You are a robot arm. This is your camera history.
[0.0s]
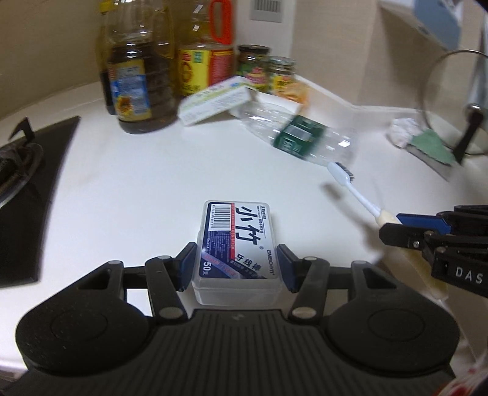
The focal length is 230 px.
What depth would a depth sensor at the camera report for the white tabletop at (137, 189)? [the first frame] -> The white tabletop at (137, 189) sits about 253 mm away.
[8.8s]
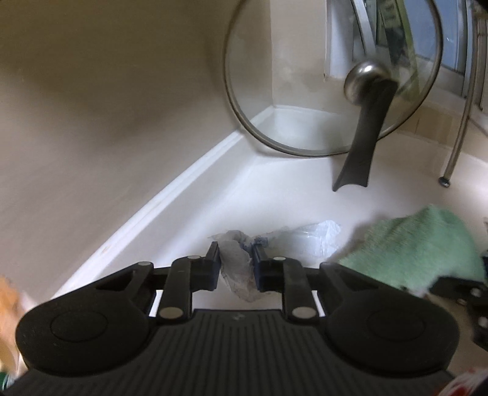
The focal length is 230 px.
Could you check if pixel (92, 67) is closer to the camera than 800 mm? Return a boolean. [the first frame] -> True
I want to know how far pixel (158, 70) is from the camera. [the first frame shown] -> Pixel (158, 70) sits about 288 mm away.
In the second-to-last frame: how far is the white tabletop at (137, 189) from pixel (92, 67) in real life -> About 406 mm.
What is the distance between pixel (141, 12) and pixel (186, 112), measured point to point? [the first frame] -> It's about 185 mm.
